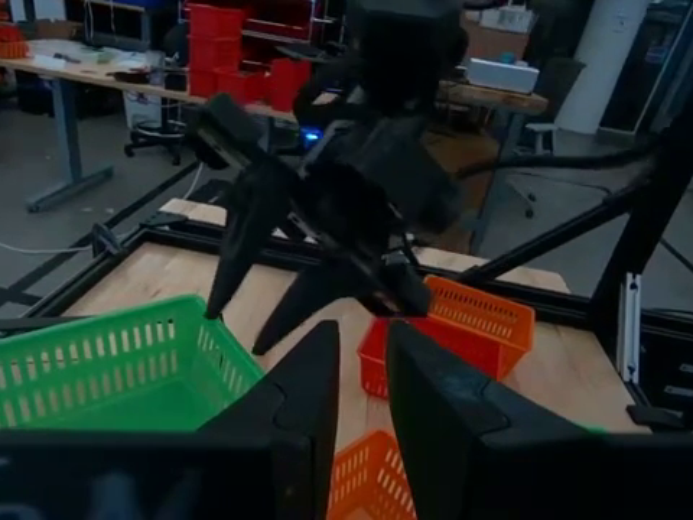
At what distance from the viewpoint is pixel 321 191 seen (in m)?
0.27

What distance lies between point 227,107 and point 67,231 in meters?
2.59

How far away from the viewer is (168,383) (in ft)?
1.52

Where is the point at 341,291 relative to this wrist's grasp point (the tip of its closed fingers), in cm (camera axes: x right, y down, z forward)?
(-0.9, -0.2, 17.1)

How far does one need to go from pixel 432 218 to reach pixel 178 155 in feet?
11.91

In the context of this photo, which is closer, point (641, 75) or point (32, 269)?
point (32, 269)

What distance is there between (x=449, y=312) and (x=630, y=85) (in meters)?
5.75

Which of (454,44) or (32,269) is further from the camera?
(32,269)

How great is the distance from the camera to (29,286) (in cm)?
198.6

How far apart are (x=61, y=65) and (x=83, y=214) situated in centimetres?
80.3

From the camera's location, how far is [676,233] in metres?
3.76

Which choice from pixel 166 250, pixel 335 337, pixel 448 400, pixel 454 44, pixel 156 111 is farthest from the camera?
pixel 156 111

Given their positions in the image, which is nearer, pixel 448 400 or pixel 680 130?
pixel 448 400

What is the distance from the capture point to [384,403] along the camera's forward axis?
532 millimetres

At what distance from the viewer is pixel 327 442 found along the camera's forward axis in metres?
0.07

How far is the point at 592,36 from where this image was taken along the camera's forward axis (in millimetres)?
4894

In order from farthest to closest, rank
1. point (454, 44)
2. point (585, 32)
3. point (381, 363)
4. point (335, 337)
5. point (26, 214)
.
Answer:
point (585, 32) > point (26, 214) > point (381, 363) > point (454, 44) > point (335, 337)

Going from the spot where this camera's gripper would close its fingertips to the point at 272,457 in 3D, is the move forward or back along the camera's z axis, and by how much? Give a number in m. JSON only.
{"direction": "back", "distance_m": 0.076}

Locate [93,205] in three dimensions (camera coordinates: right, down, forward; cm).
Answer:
(-151.5, -32.3, 272.4)

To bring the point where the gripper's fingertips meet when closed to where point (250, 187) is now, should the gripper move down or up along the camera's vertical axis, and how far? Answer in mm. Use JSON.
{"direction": "up", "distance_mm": 60}

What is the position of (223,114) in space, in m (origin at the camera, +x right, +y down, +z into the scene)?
(-0.065, -0.077, 0.245)

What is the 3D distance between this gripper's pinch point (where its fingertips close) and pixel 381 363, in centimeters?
43.6

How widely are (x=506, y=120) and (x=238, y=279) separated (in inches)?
91.30

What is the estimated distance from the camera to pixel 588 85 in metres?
5.08

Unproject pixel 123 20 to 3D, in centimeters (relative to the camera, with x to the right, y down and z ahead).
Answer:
(-182.9, -195.9, 374.7)

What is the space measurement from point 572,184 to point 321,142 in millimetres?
4602

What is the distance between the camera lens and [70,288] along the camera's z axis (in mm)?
595
